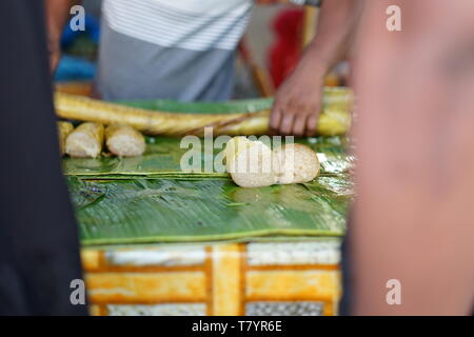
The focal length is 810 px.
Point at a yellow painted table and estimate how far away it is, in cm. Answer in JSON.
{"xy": [215, 279], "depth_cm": 125.0}
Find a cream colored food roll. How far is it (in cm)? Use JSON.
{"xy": [251, 163], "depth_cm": 146.5}
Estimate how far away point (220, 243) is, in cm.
124.9
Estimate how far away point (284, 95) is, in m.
1.895
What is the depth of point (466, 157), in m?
0.925
